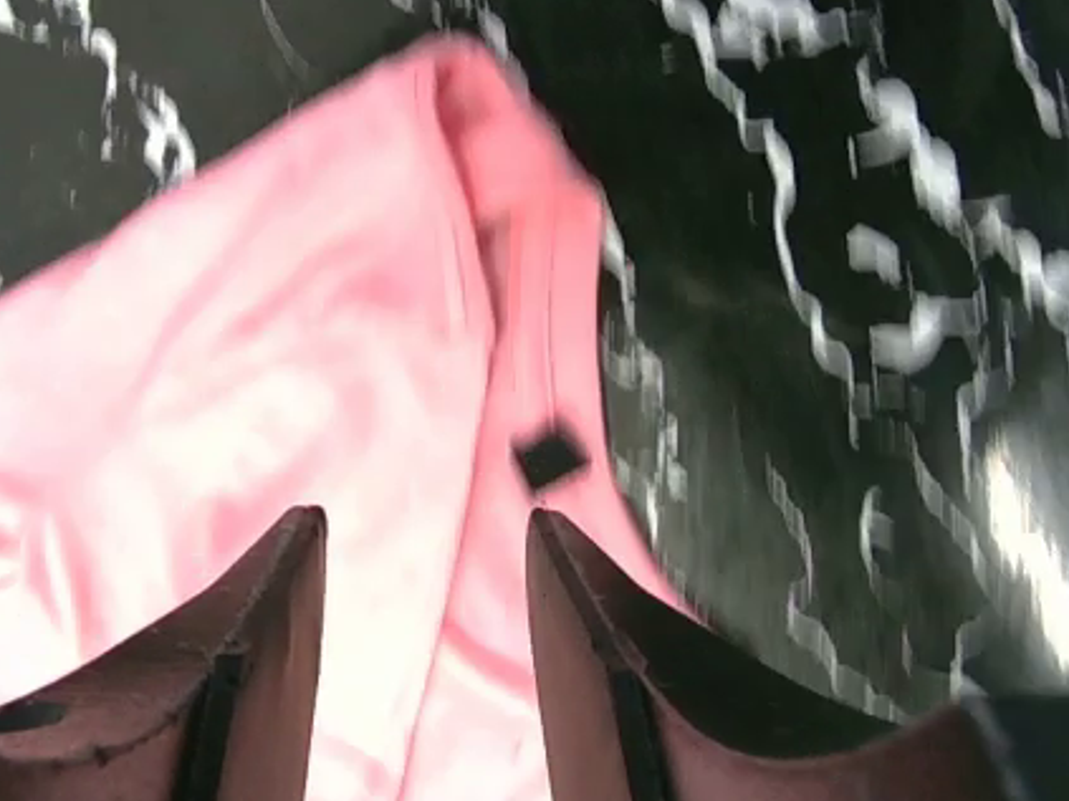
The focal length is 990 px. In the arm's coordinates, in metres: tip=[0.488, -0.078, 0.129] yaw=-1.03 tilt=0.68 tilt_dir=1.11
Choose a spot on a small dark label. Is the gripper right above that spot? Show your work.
Small dark label: at (549, 458)
Going straight down, the gripper lands at: (614, 347)
Error right in the picture: about -0.015 m
Error up in the picture: about -0.031 m
Picture right, in the arm's axes = (cos(yaw), sin(yaw)) = (cos(-1.03), sin(-1.03)) = (0.515, -0.857)
Picture up, in the arm's axes = (-sin(yaw), cos(yaw)) = (0.857, 0.515)
Move = error right * picture right + error up * picture up = -0.015 * (0.515, -0.857) + (-0.031) * (0.857, 0.515) = (-0.034, -0.003) m
Goal = tip + move = (0.488, -0.078) + (-0.034, -0.003) = (0.454, -0.081) m
Length of the move = sqrt((-0.034)^2 + (-0.003)^2) = 0.034 m
Lined up (within 0.02 m)? 0.034 >= 0.02, so no
